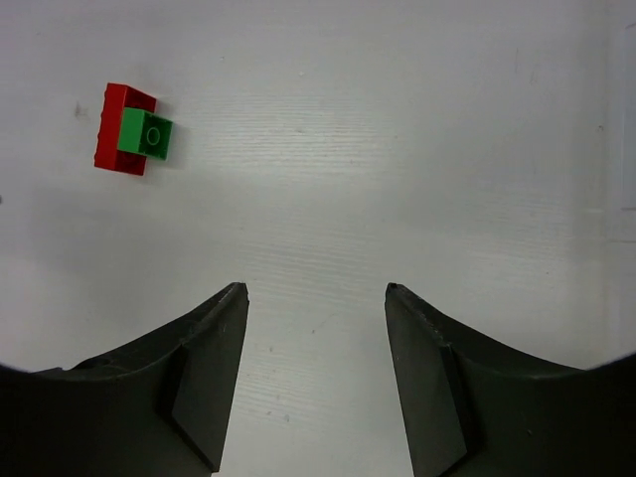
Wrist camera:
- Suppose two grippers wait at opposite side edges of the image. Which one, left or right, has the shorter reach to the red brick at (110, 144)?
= left
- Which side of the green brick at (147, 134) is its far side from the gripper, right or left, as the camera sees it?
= left
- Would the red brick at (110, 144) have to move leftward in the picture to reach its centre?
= no
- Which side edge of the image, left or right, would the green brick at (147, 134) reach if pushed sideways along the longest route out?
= right
